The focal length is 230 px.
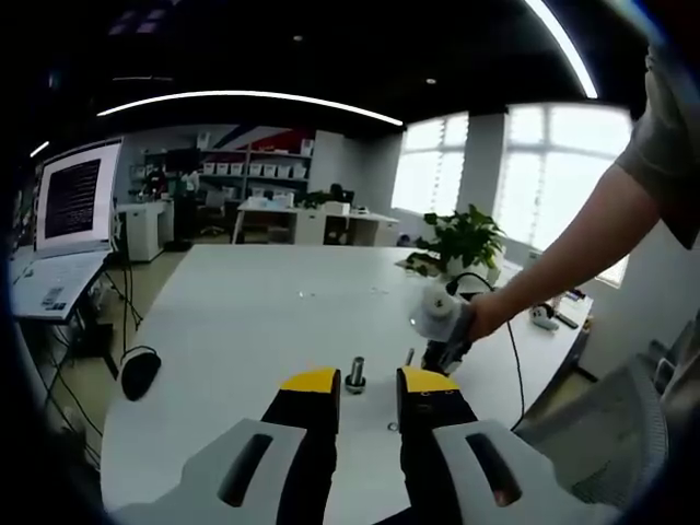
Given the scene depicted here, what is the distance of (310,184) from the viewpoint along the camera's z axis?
5384 millimetres

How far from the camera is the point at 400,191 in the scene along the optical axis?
4.383 m

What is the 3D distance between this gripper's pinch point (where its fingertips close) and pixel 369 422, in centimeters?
24.7

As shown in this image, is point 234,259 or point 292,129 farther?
point 292,129

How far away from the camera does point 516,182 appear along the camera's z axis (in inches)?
86.55

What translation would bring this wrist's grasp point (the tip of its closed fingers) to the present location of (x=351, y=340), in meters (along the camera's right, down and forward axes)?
(-0.031, 0.114, 0.371)

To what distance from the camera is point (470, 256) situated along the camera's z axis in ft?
3.098

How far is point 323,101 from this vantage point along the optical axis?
10.972 feet

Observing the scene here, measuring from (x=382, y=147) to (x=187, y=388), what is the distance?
5.653 m

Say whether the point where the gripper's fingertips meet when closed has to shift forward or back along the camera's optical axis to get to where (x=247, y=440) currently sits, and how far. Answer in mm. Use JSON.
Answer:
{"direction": "back", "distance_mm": 75}

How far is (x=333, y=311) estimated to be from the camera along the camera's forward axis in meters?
0.611

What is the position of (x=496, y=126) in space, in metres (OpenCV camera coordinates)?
(1.699, -1.849, 2.278)

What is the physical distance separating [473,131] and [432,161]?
40.03 inches

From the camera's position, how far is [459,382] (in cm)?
39.5

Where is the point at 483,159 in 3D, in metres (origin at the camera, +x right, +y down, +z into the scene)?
(1.536, -1.413, 2.518)

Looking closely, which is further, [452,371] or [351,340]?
[351,340]

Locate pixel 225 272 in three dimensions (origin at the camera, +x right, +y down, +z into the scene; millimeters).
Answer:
(-497, 21, 706)

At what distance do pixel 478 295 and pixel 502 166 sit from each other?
280.5 cm

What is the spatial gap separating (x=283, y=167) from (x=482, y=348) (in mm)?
5704

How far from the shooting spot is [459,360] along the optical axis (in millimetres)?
320

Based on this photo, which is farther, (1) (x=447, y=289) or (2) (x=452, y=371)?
(2) (x=452, y=371)

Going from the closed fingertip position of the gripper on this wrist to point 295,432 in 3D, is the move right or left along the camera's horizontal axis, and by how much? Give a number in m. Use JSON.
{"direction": "left", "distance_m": 0.020}

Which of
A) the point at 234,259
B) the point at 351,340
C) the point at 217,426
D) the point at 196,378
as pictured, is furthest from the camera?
the point at 234,259

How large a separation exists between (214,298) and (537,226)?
9.120 feet

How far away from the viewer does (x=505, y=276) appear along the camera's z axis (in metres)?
1.332

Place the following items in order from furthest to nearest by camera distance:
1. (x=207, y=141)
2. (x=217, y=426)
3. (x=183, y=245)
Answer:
(x=207, y=141), (x=183, y=245), (x=217, y=426)

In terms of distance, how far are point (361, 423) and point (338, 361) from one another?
151mm
